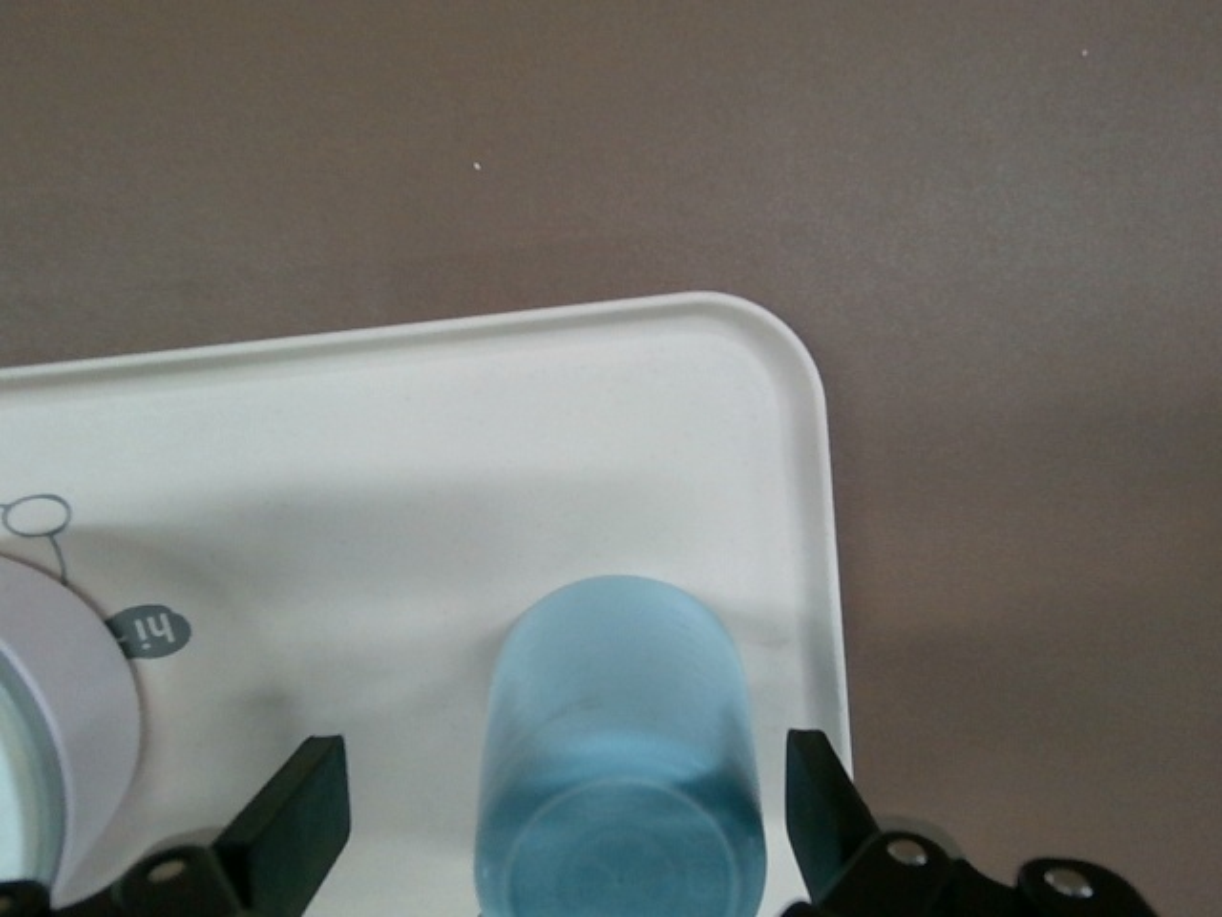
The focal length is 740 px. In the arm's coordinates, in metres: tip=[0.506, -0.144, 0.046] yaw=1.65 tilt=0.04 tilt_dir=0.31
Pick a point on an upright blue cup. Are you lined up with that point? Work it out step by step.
Upright blue cup: at (621, 755)
Spot straight below the gripper: (570, 746)
Offset right in the image: about 0.011 m
Offset up in the image: about 0.015 m
Image right, in the arm's axes = (cos(yaw), sin(yaw)) = (cos(1.65), sin(1.65)) = (-0.079, 0.997)
Image up, in the arm's axes = (-sin(yaw), cos(yaw)) = (-0.997, -0.079)
Move = offset right * image right + offset up * image up = 0.011 * (-0.079, 0.997) + 0.015 * (-0.997, -0.079) = (-0.016, 0.010) m
Goal = tip + move = (0.506, -0.144) + (-0.016, 0.010) = (0.490, -0.134) m
Length of the move = sqrt((-0.016)^2 + 0.010^2) = 0.019 m
Lined up (within 0.02 m)? 0.019 < 0.02, so yes
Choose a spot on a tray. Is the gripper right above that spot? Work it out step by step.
Tray: at (631, 402)
Spot straight below the gripper: (570, 746)
Offset right in the image: about 0.017 m
Offset up in the image: about 0.074 m
Image right, in the arm's axes = (cos(yaw), sin(yaw)) = (cos(1.65), sin(1.65)) = (-0.079, 0.997)
Image up, in the arm's axes = (-sin(yaw), cos(yaw)) = (-0.997, -0.079)
Move = offset right * image right + offset up * image up = 0.017 * (-0.079, 0.997) + 0.074 * (-0.997, -0.079) = (-0.075, 0.011) m
Goal = tip + move = (0.506, -0.144) + (-0.075, 0.011) = (0.431, -0.133) m
Length of the move = sqrt((-0.075)^2 + 0.011^2) = 0.076 m
Lined up (within 0.02 m)? 0.076 >= 0.02, so no
